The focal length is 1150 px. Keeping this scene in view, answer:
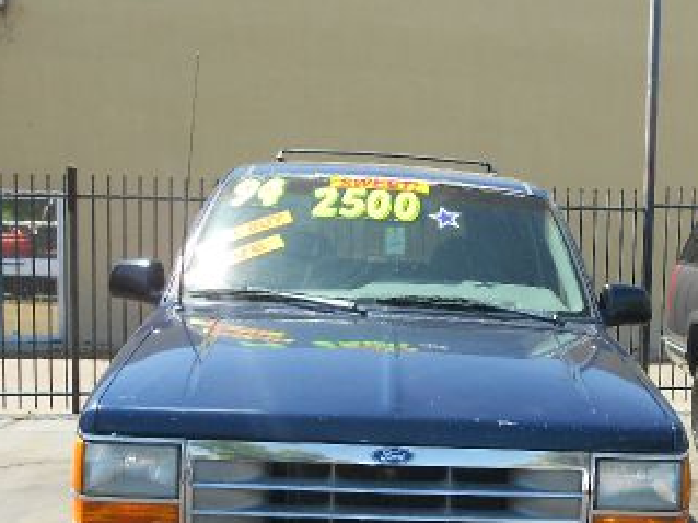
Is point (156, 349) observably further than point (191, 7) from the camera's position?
No

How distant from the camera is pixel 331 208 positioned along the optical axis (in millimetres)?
4796

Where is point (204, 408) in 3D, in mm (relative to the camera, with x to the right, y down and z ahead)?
(-388, 398, 3155)

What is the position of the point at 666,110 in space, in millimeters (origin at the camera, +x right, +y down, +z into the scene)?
(4394, -2104, 15779)

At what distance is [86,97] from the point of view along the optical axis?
15.5 meters

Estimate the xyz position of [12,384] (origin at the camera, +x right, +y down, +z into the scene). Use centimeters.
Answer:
(-342, 127, 1216)

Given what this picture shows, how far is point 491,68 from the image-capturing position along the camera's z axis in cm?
1563

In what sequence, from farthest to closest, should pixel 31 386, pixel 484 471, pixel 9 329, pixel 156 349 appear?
pixel 9 329 → pixel 31 386 → pixel 156 349 → pixel 484 471

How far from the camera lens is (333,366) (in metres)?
3.43

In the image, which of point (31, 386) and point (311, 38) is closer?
point (31, 386)

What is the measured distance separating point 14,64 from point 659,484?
13716 mm

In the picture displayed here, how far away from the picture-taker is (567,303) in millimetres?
4501

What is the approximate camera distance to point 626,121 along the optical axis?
1575cm

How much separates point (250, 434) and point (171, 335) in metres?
0.86

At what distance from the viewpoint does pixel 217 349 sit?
3637 millimetres

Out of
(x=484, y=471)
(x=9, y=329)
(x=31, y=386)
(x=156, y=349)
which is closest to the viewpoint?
(x=484, y=471)

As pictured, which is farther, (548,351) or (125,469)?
(548,351)

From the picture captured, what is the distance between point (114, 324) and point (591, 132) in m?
6.99

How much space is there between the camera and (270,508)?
3.13m

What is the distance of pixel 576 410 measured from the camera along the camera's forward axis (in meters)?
3.20

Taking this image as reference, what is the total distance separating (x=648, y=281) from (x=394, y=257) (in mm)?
5927

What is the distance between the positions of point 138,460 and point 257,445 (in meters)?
0.32

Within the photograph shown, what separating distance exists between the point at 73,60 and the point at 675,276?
9.90 meters
